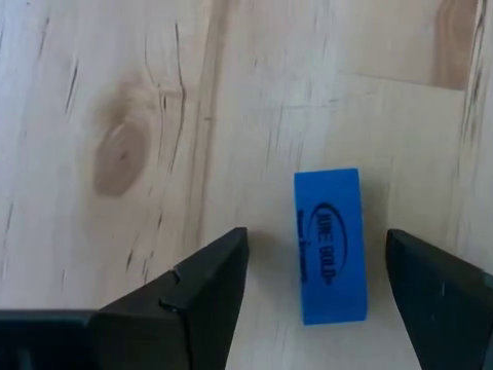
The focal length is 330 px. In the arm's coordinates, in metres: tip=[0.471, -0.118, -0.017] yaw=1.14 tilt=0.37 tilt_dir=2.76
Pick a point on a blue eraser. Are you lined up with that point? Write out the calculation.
Blue eraser: pixel (327, 189)
Spot straight below the gripper: (322, 246)
Gap right in the picture ~ 0.000 m
Gap up in the picture ~ 0.019 m
Picture right, in the arm's axes = (cos(yaw), sin(yaw)) = (cos(1.14), sin(1.14)) = (0.418, 0.909)
Picture up, in the arm's axes = (-sin(yaw), cos(yaw)) = (-0.909, 0.418)
Move = gap right * picture right + gap up * picture up = 0.000 * (0.418, 0.909) + 0.019 * (-0.909, 0.418) = (-0.017, 0.008) m
Goal = tip + move = (0.471, -0.118) + (-0.017, 0.008) = (0.454, -0.110) m
Length of the move = sqrt((-0.017)**2 + 0.008**2) = 0.019 m
Lined up (within 0.02 m)? 0.019 < 0.02, so yes
